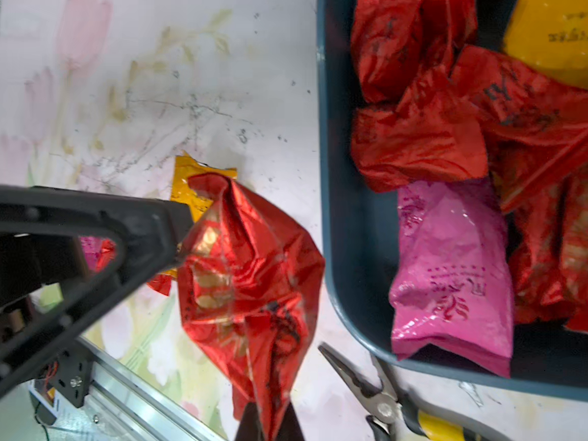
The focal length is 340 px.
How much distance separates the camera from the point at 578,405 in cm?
21.2

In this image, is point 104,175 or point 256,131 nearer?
point 256,131

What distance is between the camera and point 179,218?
97 millimetres

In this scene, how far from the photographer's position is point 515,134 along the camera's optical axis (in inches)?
6.31

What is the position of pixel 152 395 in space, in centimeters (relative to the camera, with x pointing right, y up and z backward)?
(-15.8, -18.2, -36.9)

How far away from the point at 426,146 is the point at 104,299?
16.3cm

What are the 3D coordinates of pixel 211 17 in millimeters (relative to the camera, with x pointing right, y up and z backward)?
(-82, 185, -331)

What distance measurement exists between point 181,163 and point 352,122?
0.149 m

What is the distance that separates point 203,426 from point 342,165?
0.281 metres

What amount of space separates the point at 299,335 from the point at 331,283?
11.9cm

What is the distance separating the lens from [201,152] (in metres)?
0.337

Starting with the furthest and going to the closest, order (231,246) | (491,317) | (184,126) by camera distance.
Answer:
(184,126) > (491,317) > (231,246)

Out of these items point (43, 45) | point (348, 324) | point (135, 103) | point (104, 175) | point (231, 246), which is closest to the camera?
point (231, 246)

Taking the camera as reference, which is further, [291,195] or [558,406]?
[291,195]

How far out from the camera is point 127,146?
0.387 m

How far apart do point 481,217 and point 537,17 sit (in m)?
0.095

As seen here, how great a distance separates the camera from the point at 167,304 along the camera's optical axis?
0.359 metres

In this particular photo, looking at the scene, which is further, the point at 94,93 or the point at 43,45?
the point at 43,45

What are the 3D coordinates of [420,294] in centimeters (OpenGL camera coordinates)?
(6.9, -3.8, -19.7)

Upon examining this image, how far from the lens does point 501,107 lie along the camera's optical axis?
0.179 meters

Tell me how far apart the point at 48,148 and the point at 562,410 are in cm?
60.2

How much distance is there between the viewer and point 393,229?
0.830ft

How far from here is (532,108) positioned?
0.170 meters
